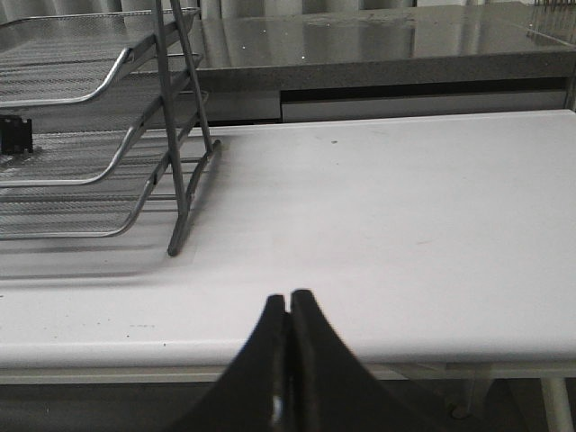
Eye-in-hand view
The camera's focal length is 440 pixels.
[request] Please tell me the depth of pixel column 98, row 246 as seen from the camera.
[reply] 46.0 cm
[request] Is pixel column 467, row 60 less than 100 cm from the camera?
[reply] yes
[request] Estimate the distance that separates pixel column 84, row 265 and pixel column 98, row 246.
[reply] 3.0 cm
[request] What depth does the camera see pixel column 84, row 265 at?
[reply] 43.5 cm
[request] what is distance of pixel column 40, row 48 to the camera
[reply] 56.7 cm
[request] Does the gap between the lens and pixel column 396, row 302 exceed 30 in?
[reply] no
